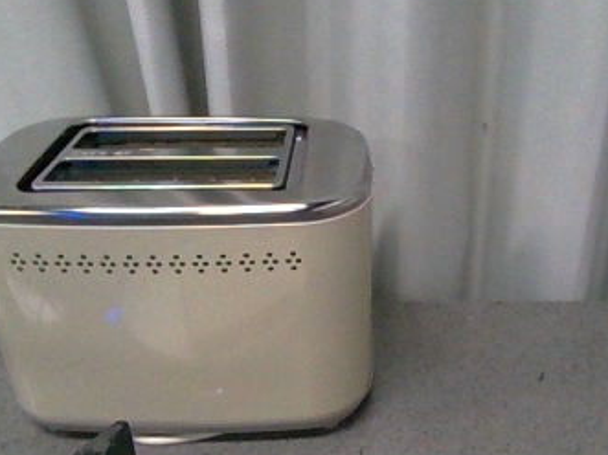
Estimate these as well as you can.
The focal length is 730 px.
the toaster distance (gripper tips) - 13.5 inches
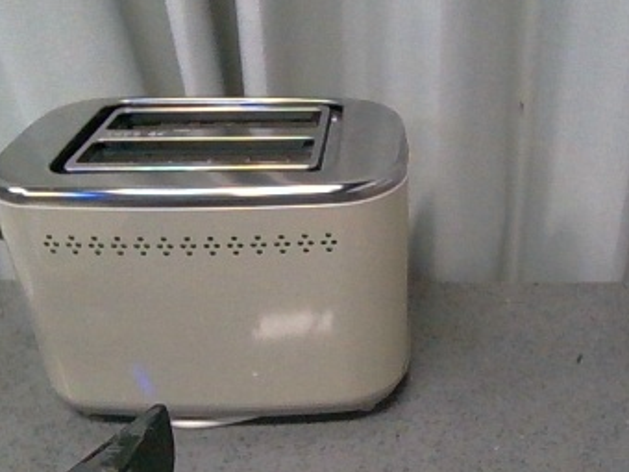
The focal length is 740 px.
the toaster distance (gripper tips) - 13.4 inches
